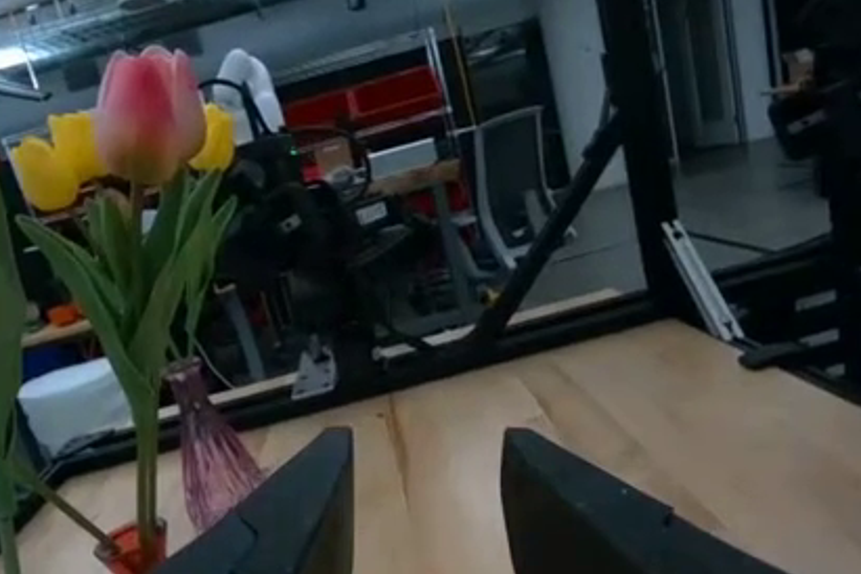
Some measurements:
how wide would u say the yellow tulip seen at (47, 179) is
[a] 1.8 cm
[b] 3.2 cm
b
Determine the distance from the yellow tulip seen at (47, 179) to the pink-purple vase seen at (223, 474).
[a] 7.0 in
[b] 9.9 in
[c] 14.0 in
b
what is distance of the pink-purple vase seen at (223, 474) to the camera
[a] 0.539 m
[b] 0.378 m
a
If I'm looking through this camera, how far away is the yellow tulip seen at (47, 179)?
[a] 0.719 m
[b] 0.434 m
b
